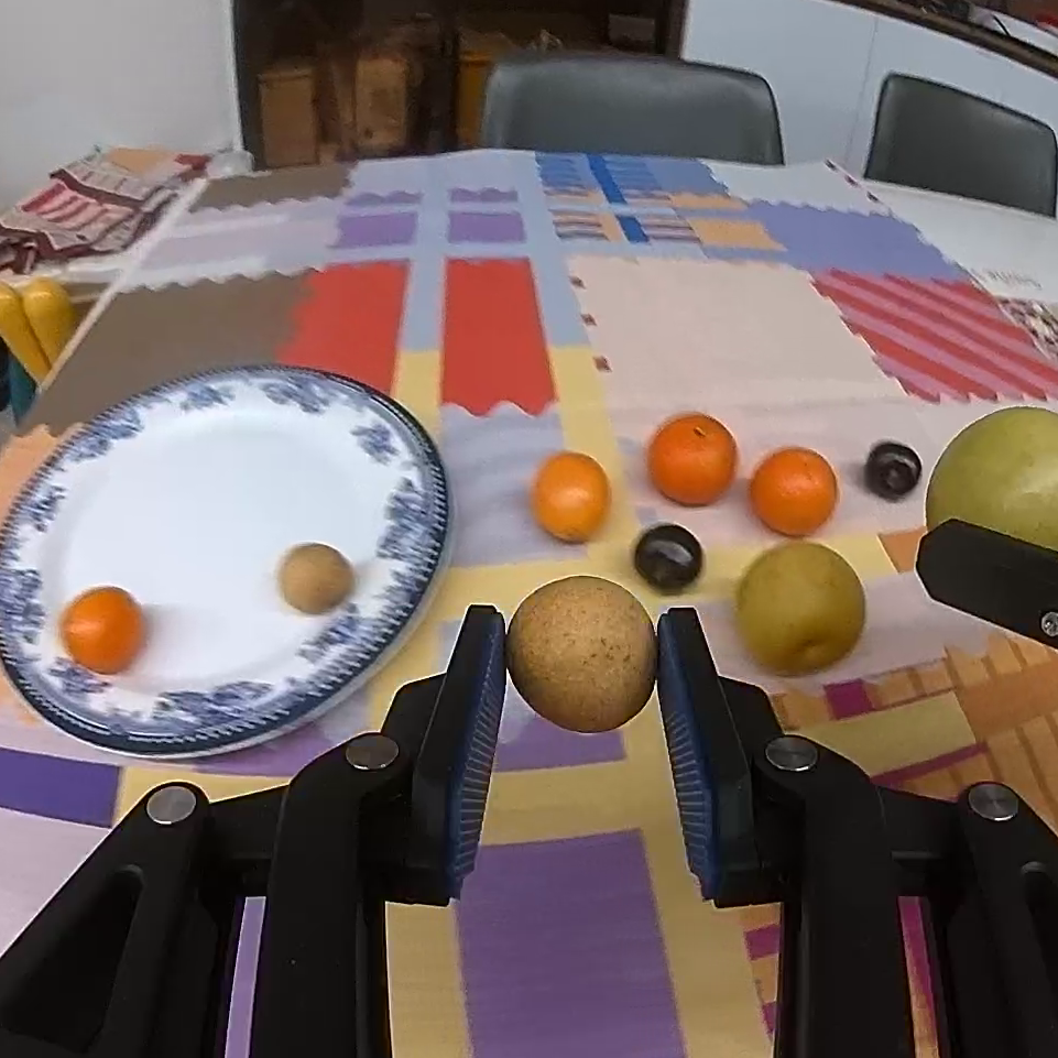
the small orange at (793, 489) grasp width: 4 cm
true width of the smaller oval orange fruit at (573, 489): 3 cm
the smaller oval orange fruit at (573, 489) depth value: 27 cm
the blue-rimmed plate z-depth: 27 cm
